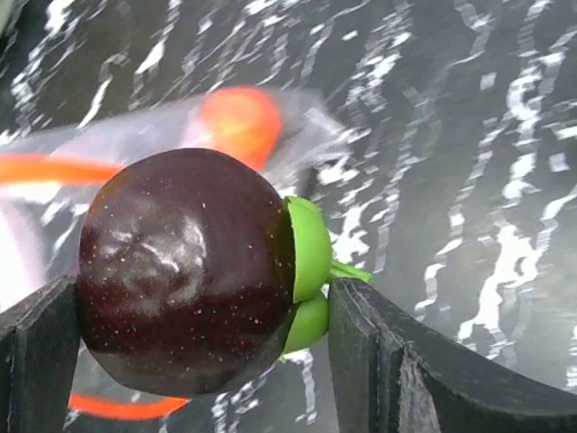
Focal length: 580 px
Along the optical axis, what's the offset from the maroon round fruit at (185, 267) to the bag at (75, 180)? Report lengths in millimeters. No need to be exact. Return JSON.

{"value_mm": 112}

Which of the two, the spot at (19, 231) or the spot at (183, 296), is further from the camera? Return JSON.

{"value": "spot at (19, 231)"}

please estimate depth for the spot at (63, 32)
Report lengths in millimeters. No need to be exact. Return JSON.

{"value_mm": 522}

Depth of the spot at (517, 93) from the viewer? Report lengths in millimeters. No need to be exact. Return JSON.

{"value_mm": 381}

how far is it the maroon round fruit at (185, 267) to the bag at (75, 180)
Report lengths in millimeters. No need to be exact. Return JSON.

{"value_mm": 133}

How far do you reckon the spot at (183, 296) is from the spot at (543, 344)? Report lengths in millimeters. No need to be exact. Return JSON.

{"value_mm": 291}

